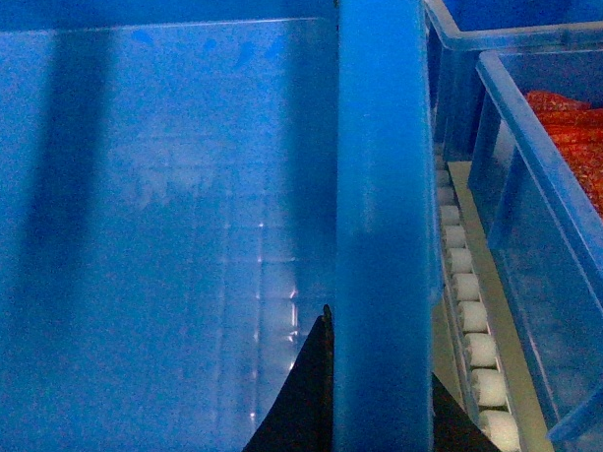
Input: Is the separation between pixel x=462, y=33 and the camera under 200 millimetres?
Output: No.
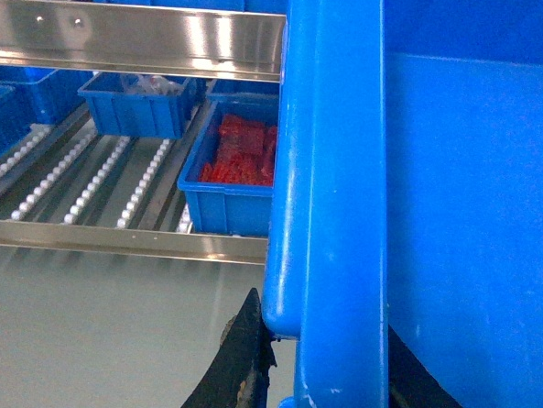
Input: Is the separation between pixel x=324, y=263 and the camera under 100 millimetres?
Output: Yes.
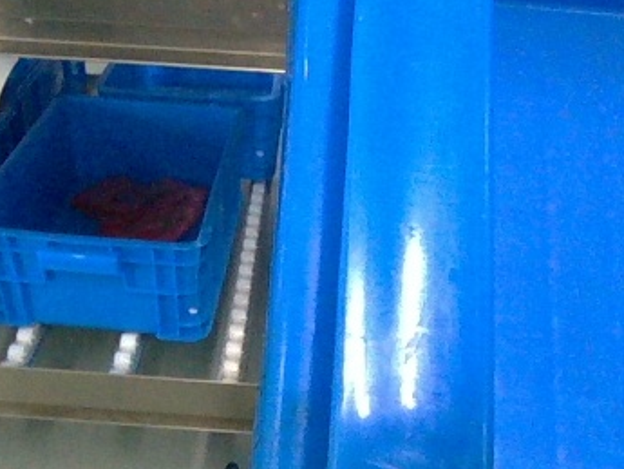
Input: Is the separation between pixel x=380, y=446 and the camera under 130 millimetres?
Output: Yes.
